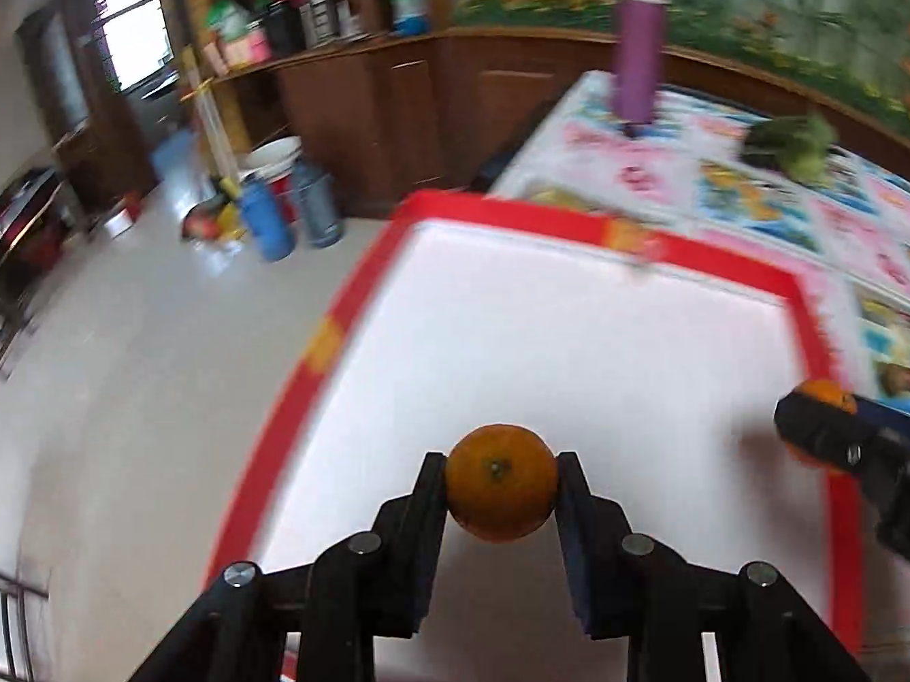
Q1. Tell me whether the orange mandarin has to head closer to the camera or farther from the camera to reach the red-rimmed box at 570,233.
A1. farther

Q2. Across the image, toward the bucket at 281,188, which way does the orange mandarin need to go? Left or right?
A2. left

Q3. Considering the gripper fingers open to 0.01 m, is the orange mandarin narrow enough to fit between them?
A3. no

